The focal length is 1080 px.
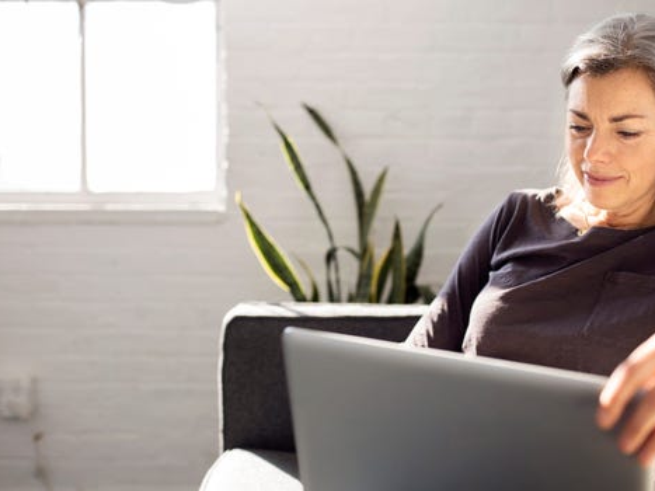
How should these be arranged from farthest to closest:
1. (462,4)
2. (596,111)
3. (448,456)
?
(462,4) > (596,111) > (448,456)

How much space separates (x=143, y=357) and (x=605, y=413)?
291 centimetres

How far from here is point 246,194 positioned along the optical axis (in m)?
3.47

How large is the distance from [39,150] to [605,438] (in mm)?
3193

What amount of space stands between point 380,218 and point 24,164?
48.6 inches

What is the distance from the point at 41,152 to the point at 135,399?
898mm

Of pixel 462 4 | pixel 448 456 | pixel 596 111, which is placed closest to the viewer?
pixel 448 456

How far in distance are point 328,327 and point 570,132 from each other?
0.70 metres

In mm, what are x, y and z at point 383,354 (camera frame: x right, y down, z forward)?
(47, 91, 905)

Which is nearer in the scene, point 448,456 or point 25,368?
point 448,456

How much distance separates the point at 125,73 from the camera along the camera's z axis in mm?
3627

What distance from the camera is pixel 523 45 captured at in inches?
133

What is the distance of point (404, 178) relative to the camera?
3.43 meters

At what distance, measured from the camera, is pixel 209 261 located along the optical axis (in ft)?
11.4

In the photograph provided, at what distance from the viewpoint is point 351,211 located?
3.45 m

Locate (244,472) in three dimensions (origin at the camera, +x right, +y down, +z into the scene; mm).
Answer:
(-153, 420, 2003)

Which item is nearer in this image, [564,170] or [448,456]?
[448,456]

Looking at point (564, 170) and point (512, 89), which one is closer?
point (564, 170)

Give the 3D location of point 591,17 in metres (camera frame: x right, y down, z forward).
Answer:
(0.84, -0.72, 3.39)

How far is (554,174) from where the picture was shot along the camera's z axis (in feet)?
11.1

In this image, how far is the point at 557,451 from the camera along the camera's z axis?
788 mm

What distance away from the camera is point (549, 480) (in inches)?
31.7

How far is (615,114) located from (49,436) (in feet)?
8.26
